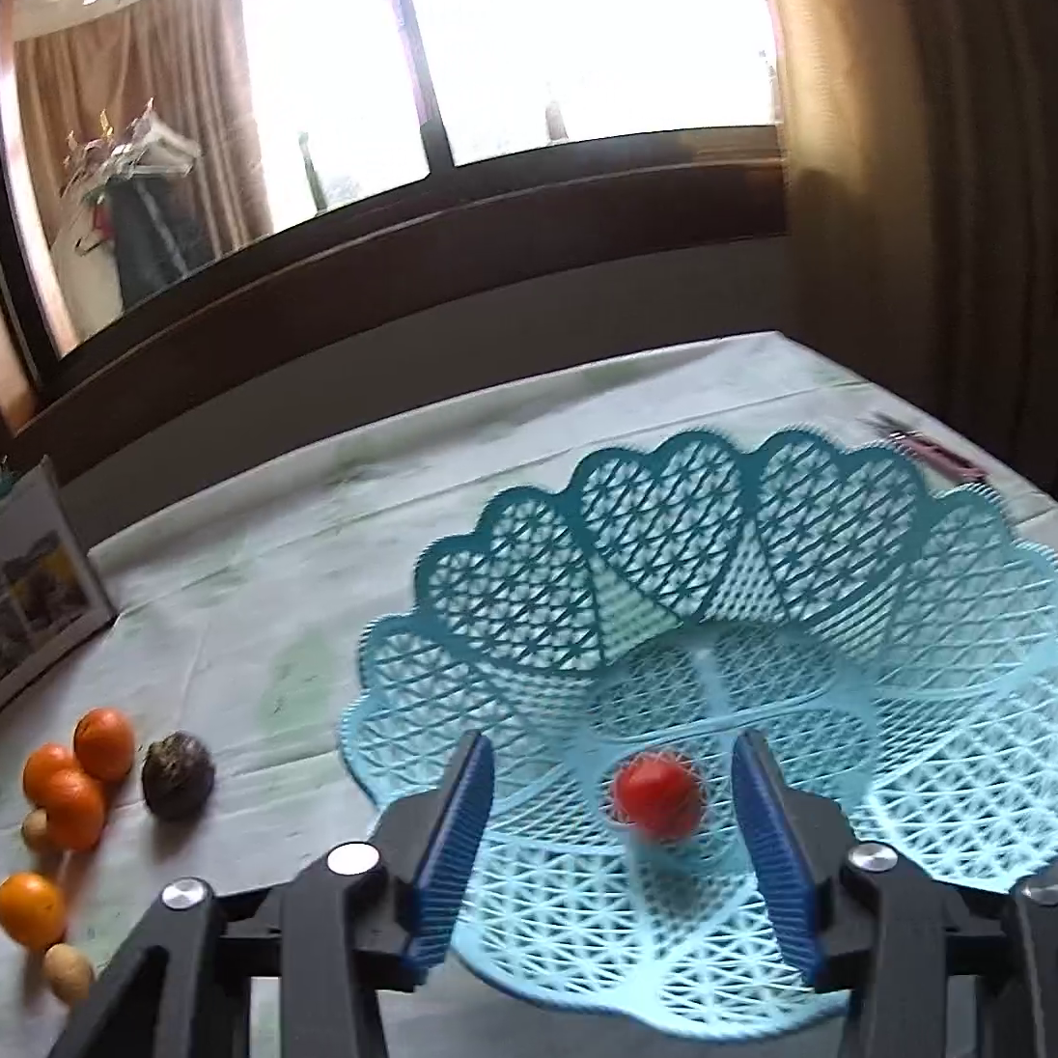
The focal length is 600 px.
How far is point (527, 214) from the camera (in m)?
0.61
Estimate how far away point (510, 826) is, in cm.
16.4
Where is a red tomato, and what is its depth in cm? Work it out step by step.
Pixel: (658, 797)
Edge pixels: (609, 794), (703, 798)
Size in pixels = √((703 - 609)² + (798 - 794)²) = 94 px
True size ≈ 2.5 cm
Distance from the camera = focal length × true size / size in pixels = 600 × 2.5 / 94 = 16.0 cm
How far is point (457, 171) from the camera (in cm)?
62.9
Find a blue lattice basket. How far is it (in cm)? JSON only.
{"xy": [953, 583], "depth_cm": 18.1}
